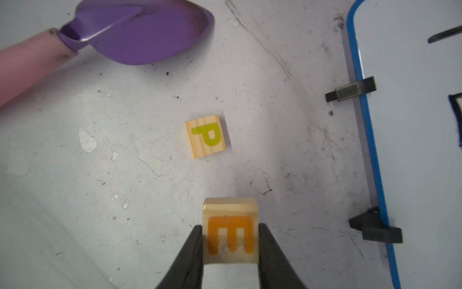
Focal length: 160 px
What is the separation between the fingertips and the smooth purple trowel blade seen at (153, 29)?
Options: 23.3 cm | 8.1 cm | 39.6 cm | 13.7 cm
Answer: 13.7 cm
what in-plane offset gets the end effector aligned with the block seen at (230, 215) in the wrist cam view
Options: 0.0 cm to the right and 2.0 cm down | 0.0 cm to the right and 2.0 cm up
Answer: 0.0 cm to the right and 2.0 cm up
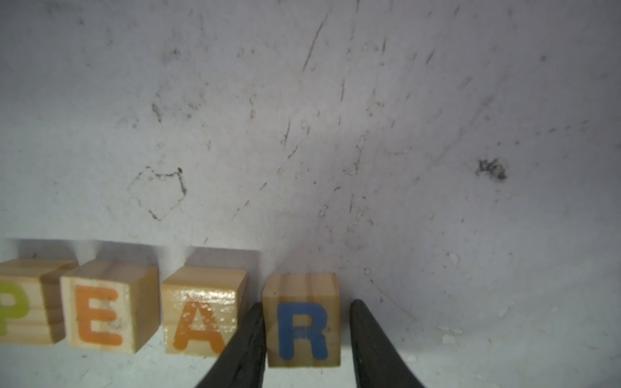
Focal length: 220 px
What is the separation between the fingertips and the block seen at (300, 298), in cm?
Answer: 1.9 cm
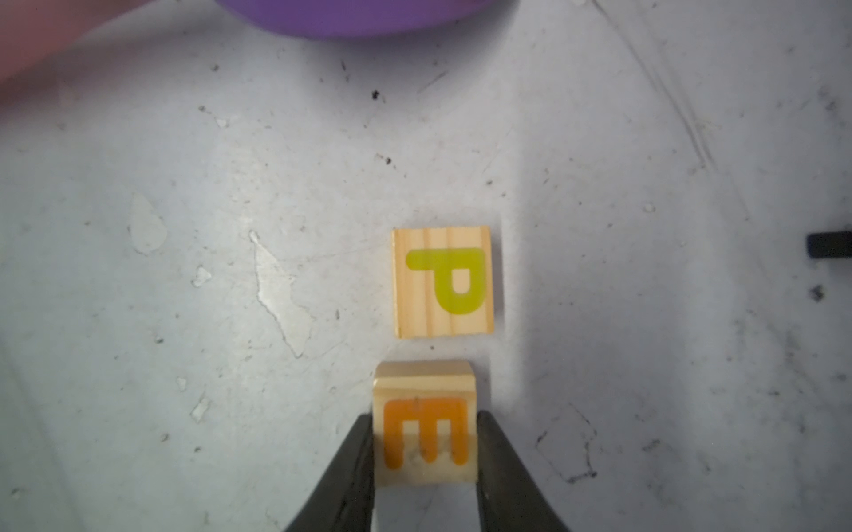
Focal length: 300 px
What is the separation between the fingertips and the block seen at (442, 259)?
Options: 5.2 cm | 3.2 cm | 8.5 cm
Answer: 5.2 cm
